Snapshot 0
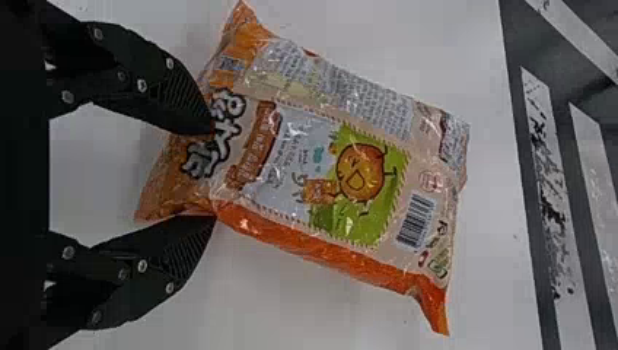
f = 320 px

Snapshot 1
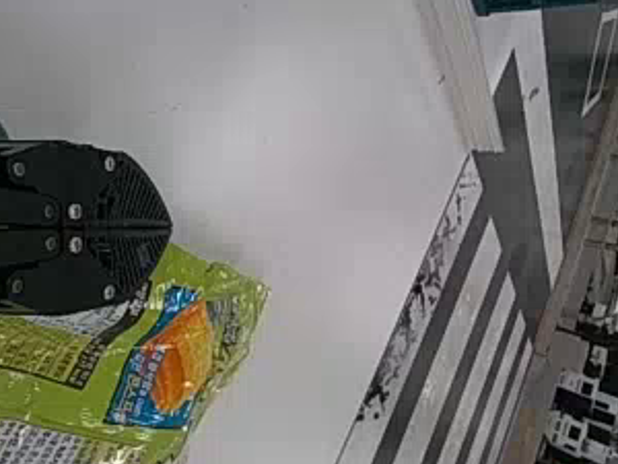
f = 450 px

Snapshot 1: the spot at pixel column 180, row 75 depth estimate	0.24 metres
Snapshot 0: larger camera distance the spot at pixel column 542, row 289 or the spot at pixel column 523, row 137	The spot at pixel column 523, row 137
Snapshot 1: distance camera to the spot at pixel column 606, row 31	5.27 metres
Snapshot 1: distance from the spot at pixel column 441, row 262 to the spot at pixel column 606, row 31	4.59 metres
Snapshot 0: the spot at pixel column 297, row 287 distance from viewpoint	0.24 metres
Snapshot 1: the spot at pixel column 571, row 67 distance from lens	4.23 metres
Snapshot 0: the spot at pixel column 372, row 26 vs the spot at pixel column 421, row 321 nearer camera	The spot at pixel column 421, row 321
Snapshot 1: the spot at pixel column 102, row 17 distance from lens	0.20 metres
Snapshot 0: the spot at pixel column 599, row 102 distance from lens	3.08 metres
